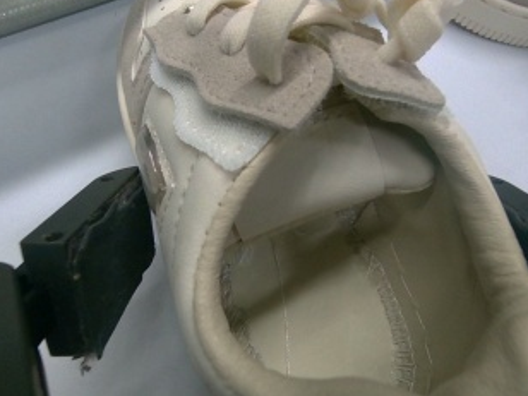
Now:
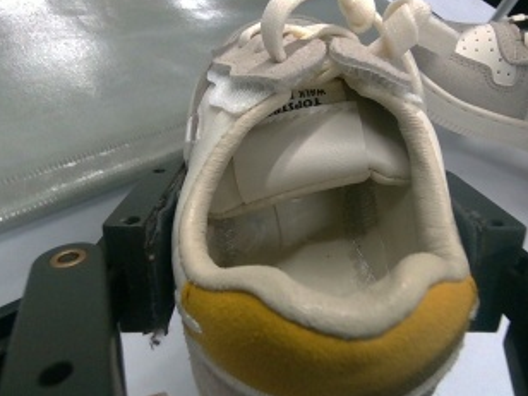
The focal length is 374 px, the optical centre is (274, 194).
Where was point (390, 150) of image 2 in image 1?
moved
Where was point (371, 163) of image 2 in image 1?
moved
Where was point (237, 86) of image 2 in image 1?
moved
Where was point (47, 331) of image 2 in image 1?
on the gripper
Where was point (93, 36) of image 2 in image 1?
out of view
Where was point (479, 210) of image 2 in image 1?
on the gripper
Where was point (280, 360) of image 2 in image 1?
out of view
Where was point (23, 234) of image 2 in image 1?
out of view
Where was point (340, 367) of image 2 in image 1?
out of view
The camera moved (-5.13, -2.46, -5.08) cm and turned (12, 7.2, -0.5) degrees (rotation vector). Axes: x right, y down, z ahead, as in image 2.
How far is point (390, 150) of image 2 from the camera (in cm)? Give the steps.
Match in image 1: it moved, so can't triangulate
Depth by eye: about 8.3 cm
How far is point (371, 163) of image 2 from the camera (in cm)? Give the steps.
Match in image 1: it moved, so can't triangulate
Depth by eye: about 8.2 cm
